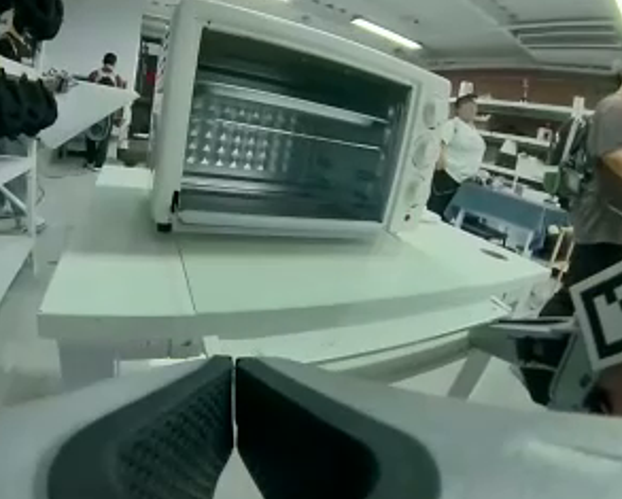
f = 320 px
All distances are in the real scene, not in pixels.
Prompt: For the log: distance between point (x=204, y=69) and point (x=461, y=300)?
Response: They're about 42.8cm apart.

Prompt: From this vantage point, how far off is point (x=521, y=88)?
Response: About 388.2cm from the camera.

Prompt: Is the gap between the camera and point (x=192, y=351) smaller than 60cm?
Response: yep

